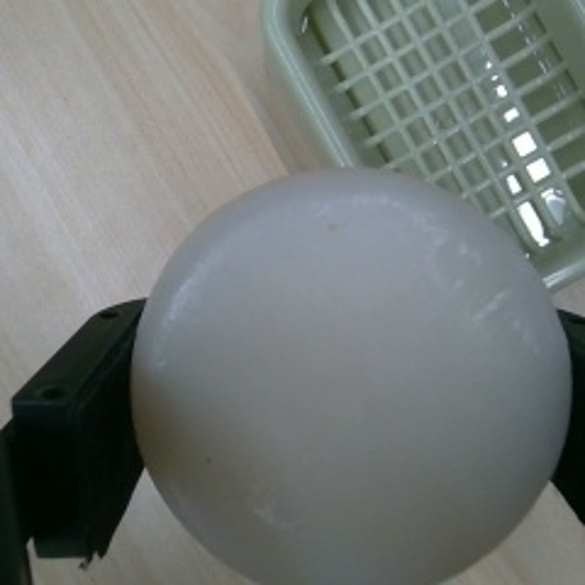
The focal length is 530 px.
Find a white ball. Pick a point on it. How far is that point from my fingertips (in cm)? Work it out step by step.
Where the fingertips would meet: pixel (323, 323), depth ≈ 11.2 cm
White ball: pixel (352, 359), depth ≈ 7.1 cm
Forward = object depth − fingertip depth = 7.1 − 11.2 = -4.1 cm
Right of the fingertips ≈ 0.1 cm
Down from the fingertips ≈ 0.3 cm
Distance = √(forward² + right² + down²) = √((-4.1)² + 0.1² + 0.3²) = 4.1 cm
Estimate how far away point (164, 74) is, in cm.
18.6
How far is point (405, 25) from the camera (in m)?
0.163
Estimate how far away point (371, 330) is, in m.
0.071
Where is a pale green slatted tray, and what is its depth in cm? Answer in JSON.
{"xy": [478, 93], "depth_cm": 16.5}
